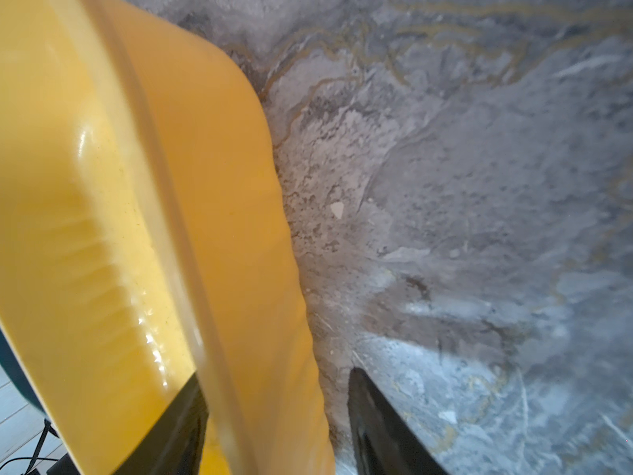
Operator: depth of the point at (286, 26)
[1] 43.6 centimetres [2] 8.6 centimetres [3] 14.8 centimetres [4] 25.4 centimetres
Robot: 2
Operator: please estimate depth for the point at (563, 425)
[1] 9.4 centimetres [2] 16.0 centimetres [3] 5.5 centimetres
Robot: 1
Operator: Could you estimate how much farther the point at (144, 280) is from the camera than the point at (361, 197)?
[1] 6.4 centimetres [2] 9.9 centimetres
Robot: 1
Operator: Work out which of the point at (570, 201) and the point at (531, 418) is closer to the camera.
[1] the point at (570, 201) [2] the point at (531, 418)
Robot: 1
